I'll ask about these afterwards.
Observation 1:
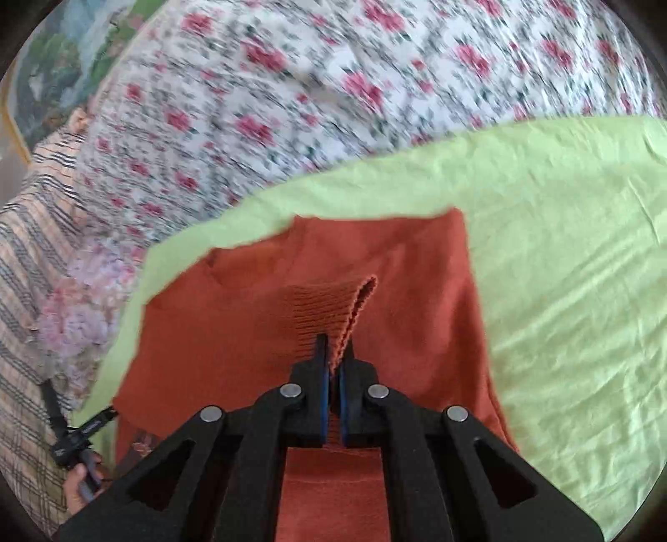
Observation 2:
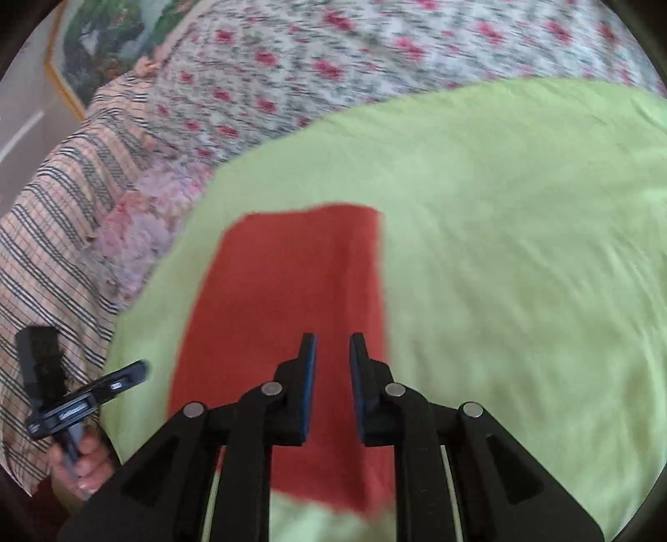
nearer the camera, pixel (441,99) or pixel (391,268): pixel (391,268)
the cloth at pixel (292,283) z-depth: 233 millimeters
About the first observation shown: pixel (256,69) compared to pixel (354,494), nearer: pixel (354,494)
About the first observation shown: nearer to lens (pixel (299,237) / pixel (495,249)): pixel (495,249)
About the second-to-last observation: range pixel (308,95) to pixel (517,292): 284 millimeters
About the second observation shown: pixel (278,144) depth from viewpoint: 459 millimeters
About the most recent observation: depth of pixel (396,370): 179 millimeters
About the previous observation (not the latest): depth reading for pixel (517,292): 155 millimeters
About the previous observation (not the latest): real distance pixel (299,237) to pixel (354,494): 232 millimeters
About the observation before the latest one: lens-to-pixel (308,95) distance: 237 millimeters
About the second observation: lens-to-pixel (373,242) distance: 217 millimeters
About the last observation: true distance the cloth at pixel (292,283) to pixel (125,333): 511 millimeters
